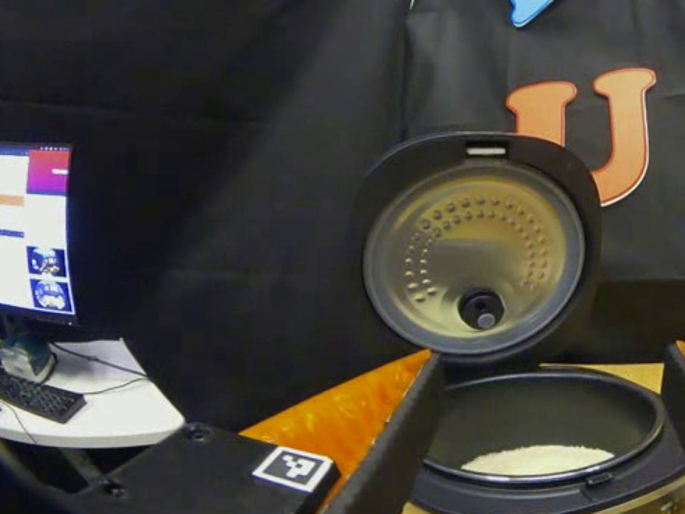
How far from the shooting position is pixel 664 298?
0.574 m

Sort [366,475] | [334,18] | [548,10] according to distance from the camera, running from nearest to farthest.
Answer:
1. [366,475]
2. [548,10]
3. [334,18]

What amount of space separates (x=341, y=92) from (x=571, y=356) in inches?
30.93

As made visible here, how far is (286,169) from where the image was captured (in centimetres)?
92.7

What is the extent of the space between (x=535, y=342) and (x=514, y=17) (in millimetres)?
804

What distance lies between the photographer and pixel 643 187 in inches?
23.08

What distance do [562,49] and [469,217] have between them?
0.633 metres

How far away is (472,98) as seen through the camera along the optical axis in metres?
0.854

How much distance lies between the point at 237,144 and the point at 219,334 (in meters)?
0.429

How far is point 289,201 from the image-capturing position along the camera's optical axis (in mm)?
933

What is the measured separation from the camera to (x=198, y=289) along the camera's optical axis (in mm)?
896

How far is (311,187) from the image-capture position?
94.2cm

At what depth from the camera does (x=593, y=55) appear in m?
0.637

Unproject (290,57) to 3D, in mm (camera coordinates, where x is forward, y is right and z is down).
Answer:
(890, -148, -463)

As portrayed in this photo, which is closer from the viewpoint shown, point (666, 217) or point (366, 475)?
point (366, 475)

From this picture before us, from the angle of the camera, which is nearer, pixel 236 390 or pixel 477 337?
pixel 477 337

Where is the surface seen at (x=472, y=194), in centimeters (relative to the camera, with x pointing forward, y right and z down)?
(31.9, 9.7, -5.3)

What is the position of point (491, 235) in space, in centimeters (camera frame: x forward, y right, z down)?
(34.0, 11.9, -1.9)

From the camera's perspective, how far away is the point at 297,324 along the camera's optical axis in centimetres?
94.5

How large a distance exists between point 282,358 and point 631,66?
0.952 metres

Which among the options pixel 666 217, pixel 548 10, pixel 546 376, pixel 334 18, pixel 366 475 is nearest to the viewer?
pixel 366 475

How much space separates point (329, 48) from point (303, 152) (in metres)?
0.276
